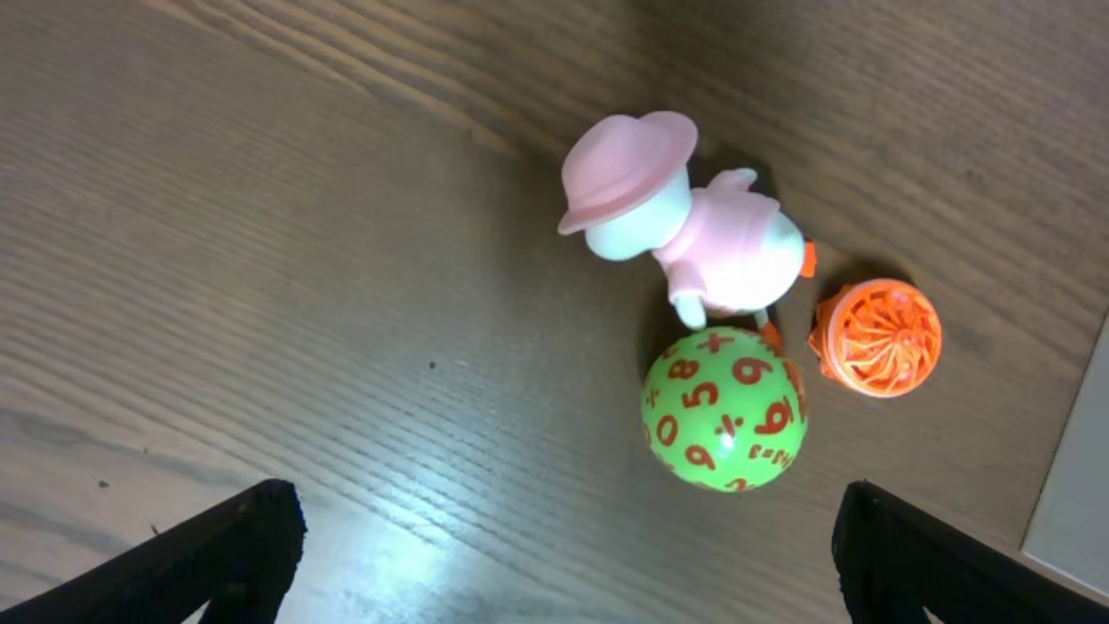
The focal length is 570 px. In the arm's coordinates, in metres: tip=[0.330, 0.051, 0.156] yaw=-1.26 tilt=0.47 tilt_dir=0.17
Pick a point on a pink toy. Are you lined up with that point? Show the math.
Pink toy: at (733, 253)
Spot straight below the gripper: (529, 388)
Error right in the picture ~ 0.079 m
Error up in the picture ~ 0.059 m
Picture right, in the arm's axes = (cos(yaw), sin(yaw)) = (cos(-1.26), sin(-1.26)) = (0.306, -0.952)
Picture up, in the arm's axes = (-sin(yaw), cos(yaw)) = (0.952, 0.306)
Move = error right * picture right + error up * picture up = 0.079 * (0.306, -0.952) + 0.059 * (0.952, 0.306) = (0.080, -0.057) m
Goal = tip + move = (0.330, 0.051) + (0.080, -0.057) = (0.410, -0.006) m
Length of the move = sqrt(0.080**2 + (-0.057)**2) = 0.098 m
Lined up (within 0.02 m)? 0.098 >= 0.02, so no
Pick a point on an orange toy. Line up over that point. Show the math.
Orange toy: at (875, 338)
Spot straight below the gripper: (529, 388)
Error right in the picture ~ 0.150 m
Error up in the picture ~ 0.025 m
Picture right, in the arm's axes = (cos(yaw), sin(yaw)) = (cos(-1.26), sin(-1.26)) = (0.306, -0.952)
Picture up, in the arm's axes = (-sin(yaw), cos(yaw)) = (0.952, 0.306)
Move = error right * picture right + error up * picture up = 0.150 * (0.306, -0.952) + 0.025 * (0.952, 0.306) = (0.070, -0.135) m
Goal = tip + move = (0.330, 0.051) + (0.070, -0.135) = (0.400, -0.084) m
Length of the move = sqrt(0.070**2 + (-0.135)**2) = 0.152 m
Lined up before the move (within 0.02 m)? 0.152 >= 0.02, so no
